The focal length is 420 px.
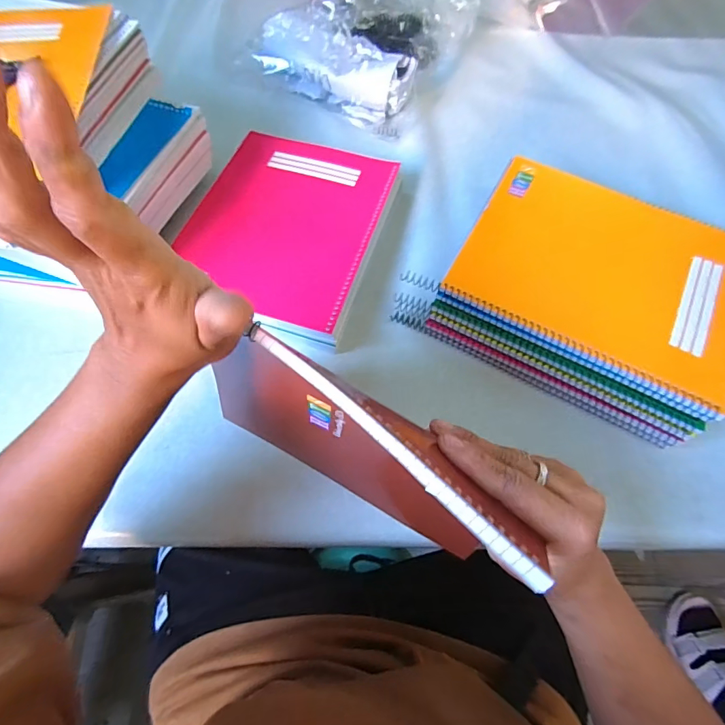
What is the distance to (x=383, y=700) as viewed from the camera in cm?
29.7

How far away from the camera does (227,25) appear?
68.2 cm

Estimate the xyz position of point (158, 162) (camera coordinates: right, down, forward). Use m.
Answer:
(-0.199, -0.196, 0.395)

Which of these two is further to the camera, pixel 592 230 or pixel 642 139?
pixel 642 139

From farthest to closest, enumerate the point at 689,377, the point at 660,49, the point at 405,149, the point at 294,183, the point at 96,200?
1. the point at 660,49
2. the point at 405,149
3. the point at 294,183
4. the point at 689,377
5. the point at 96,200

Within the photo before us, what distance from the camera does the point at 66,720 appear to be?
219 millimetres

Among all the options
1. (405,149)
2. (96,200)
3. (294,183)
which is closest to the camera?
(96,200)

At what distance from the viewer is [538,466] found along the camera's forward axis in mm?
236

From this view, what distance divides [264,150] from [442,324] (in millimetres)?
315

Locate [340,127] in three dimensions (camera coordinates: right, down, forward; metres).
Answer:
(-0.032, -0.334, 0.583)

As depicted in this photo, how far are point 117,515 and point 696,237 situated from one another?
1.964ft

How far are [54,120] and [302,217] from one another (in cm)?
37.7

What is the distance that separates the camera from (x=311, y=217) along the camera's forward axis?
476mm

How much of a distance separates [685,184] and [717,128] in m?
0.13

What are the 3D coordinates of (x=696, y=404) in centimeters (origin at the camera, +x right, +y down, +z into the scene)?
(26.5, 3.2, 34.7)

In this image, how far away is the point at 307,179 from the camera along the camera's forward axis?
49.4cm

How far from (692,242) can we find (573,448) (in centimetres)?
23.1

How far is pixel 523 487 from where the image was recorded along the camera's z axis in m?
0.22

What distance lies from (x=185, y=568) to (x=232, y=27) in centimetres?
82.5

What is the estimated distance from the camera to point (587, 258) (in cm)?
41.6

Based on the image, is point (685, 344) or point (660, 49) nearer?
point (685, 344)

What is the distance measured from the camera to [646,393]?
36.5cm

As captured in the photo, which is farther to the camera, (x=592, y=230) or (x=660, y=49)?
(x=660, y=49)
